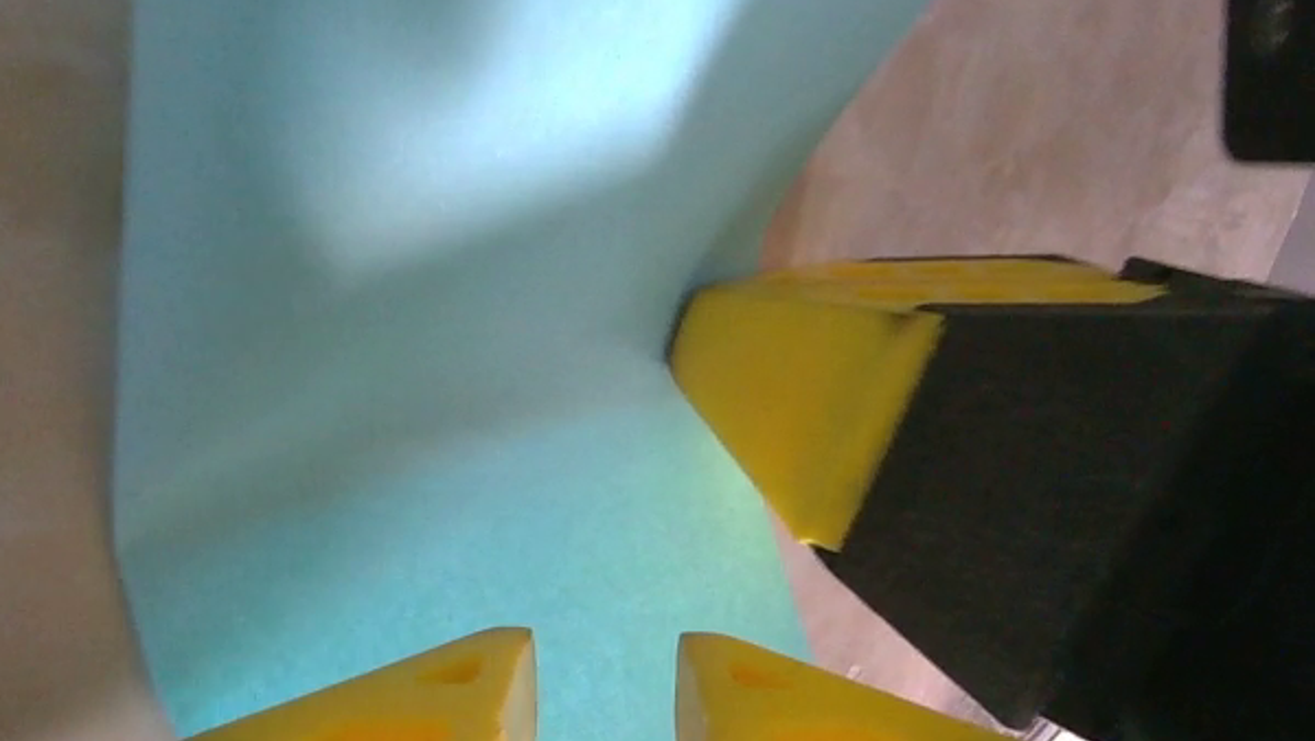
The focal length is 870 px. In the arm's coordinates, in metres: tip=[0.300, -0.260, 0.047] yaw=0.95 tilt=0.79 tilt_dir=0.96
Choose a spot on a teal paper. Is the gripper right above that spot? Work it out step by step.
Teal paper: pixel (489, 86)
Spot straight below the gripper: (441, 546)
Gap right in the picture ≈ 0.011 m
Gap up in the picture ≈ 0.057 m
Picture right, in the arm's axes = (cos(yaw), sin(yaw)) = (cos(0.95), sin(0.95)) = (0.582, 0.813)
Picture up, in the arm's axes = (-sin(yaw), cos(yaw)) = (-0.813, 0.582)
Move = gap right · picture right + gap up · picture up = 0.011 · (0.582, 0.813) + 0.057 · (-0.813, 0.582) = (-0.040, 0.042) m
Target = tip + move = (0.300, -0.260) + (-0.040, 0.042) = (0.260, -0.218) m
Length of the move = √((-0.040)² + 0.042²) = 0.058 m
Lined up (within 0.02 m)? 0.058 ≥ 0.02, so no
